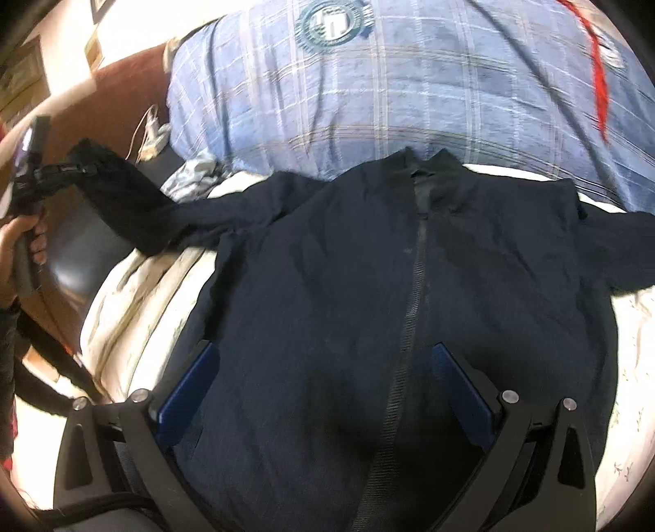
Prompt: How far is the dark jacket at (369, 287) from me, looking through this camera? Tell me briefly.
Response: Depth: 22.3 cm.

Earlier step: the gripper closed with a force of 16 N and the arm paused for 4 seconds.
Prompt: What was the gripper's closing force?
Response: The gripper closed with a force of 16 N.

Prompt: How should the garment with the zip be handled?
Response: Grip it gently by the fabric and avoid snagging the zip.

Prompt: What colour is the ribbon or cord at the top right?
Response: Red

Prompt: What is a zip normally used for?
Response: Fastening clothing

